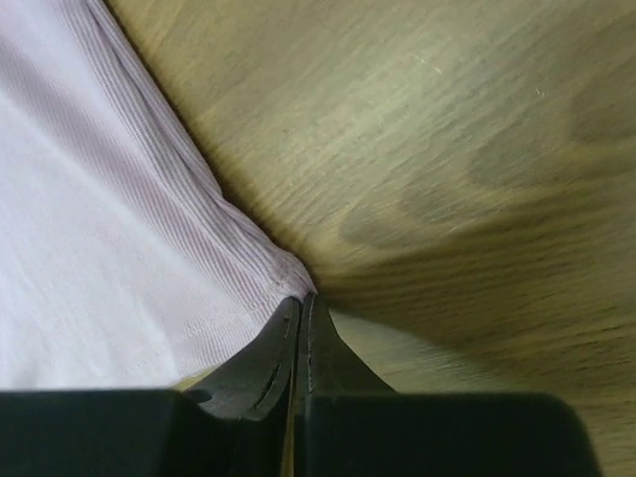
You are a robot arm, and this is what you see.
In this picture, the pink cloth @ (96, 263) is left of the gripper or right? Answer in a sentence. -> With respect to the fingers, the pink cloth @ (96, 263) is located on the left.
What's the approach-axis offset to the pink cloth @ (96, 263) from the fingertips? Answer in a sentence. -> The axial distance from the jaws to the pink cloth @ (96, 263) is 4.8 centimeters.
